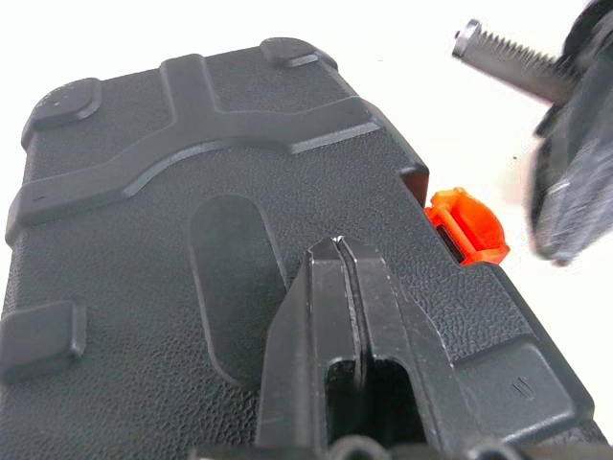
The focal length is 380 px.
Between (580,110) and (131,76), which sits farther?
(131,76)

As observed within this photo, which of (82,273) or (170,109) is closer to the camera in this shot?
(82,273)

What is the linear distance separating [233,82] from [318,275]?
114 millimetres

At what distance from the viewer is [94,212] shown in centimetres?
11.3

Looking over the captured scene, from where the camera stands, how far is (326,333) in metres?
0.059

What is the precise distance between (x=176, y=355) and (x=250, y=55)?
5.39 inches

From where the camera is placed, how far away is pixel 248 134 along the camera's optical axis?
0.419 feet

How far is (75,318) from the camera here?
3.53 inches

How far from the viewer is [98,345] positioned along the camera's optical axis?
0.088 m

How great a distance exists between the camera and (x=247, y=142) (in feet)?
0.416

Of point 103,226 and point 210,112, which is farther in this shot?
point 210,112

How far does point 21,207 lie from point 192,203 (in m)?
0.052

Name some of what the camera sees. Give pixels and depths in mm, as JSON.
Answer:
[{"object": "orange latch", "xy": [466, 227], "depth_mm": 110}]

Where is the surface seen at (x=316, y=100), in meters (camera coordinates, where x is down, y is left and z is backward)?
(-0.049, -0.004, -0.142)

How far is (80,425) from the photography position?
0.256 feet

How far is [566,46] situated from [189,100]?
139 mm

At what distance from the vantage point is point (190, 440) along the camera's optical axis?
76 mm

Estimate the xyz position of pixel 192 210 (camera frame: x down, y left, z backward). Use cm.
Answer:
(-0.6, 3.3, -11.1)
